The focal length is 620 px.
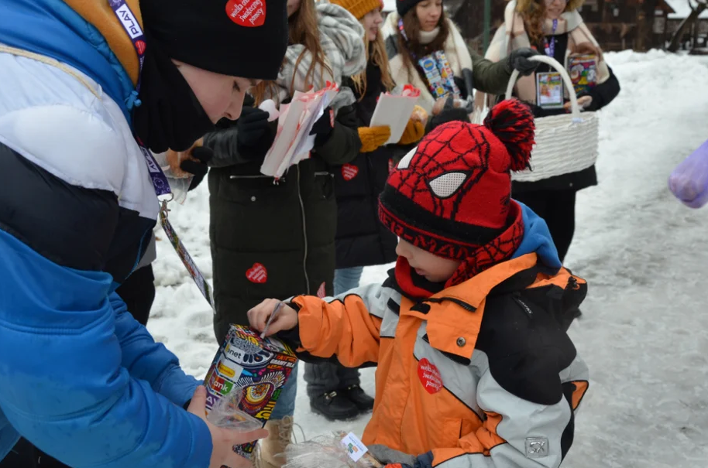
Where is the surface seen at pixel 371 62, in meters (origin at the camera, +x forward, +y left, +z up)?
(3.42, -0.10, 0.95)

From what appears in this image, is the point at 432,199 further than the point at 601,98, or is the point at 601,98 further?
the point at 601,98

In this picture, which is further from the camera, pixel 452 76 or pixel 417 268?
pixel 452 76

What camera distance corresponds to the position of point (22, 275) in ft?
3.06

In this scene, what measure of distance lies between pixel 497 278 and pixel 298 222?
3.84 feet

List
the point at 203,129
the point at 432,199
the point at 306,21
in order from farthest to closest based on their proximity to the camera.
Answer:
1. the point at 306,21
2. the point at 432,199
3. the point at 203,129

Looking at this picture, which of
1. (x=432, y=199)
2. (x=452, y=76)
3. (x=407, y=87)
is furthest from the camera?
(x=452, y=76)

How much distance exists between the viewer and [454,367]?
5.37 ft

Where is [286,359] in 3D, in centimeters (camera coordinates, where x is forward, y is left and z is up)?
(166, 18, -34)

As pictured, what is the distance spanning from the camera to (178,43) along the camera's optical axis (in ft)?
3.94

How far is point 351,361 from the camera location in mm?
1903

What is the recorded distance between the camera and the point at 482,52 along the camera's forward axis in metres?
15.4

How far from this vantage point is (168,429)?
1.16 m

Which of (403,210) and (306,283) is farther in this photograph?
(306,283)

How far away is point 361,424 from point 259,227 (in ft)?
4.29

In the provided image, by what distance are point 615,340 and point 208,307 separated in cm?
275

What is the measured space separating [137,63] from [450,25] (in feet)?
10.7

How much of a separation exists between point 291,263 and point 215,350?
4.79ft

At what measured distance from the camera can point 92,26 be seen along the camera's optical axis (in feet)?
3.55

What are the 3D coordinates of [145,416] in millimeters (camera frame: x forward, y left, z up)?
(1124, 377, -331)

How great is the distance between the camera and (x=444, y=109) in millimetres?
3667

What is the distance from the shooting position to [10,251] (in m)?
0.92

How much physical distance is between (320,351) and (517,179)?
2.14 meters
